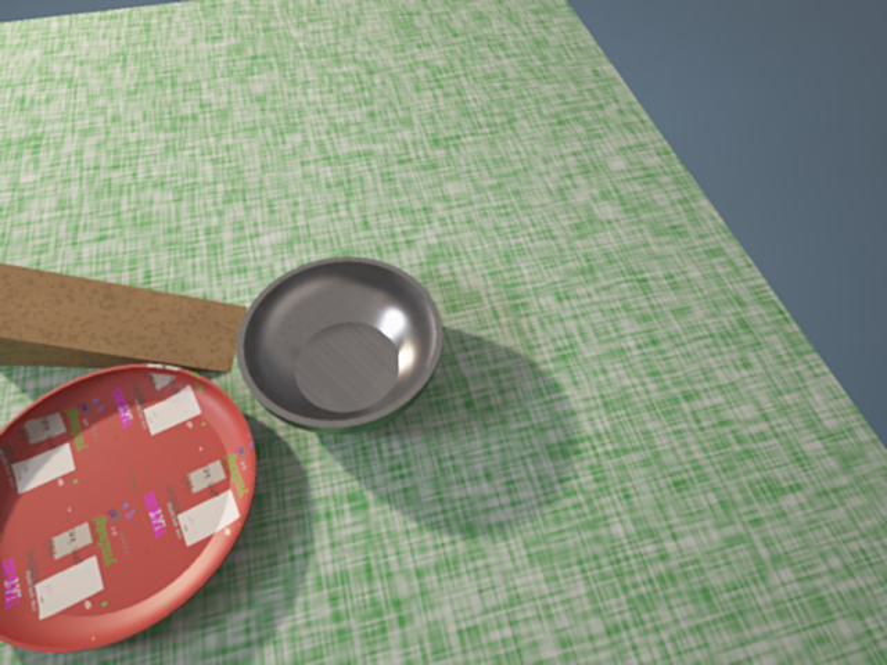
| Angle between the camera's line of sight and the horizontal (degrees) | 56° |
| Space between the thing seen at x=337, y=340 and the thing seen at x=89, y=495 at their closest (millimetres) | 12mm |
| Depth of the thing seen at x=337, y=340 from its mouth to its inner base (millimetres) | 34mm |
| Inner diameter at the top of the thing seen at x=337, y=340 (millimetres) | 106mm |
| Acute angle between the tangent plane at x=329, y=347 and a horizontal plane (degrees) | 0° |
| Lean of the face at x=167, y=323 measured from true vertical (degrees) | 75° |
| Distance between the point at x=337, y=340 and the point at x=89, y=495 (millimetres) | 156mm |
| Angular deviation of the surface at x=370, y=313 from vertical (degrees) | 53° |
